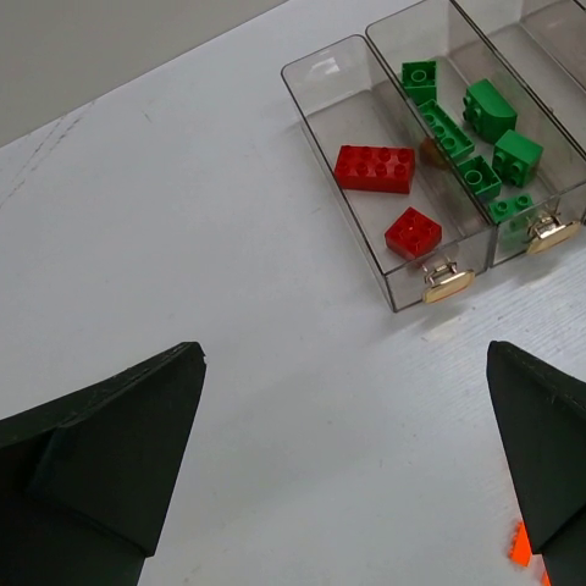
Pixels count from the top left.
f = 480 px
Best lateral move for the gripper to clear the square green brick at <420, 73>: left.
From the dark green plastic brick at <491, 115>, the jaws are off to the left as seen in the photo.
